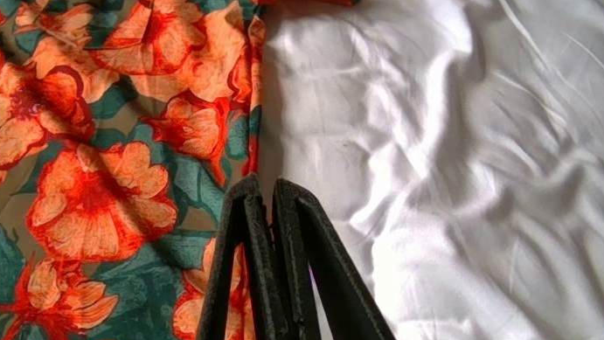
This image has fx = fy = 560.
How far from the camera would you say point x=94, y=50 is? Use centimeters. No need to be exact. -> Somewhere near 45 cm.
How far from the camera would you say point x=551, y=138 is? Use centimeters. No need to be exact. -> Somewhere near 42 cm.
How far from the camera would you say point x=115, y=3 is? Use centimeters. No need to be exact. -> Somewhere near 49 cm.
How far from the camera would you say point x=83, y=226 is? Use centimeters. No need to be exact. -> Somewhere near 34 cm.
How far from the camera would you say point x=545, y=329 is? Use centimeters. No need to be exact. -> Somewhere near 32 cm.
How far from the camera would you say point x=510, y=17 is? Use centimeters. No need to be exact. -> Somewhere near 49 cm.
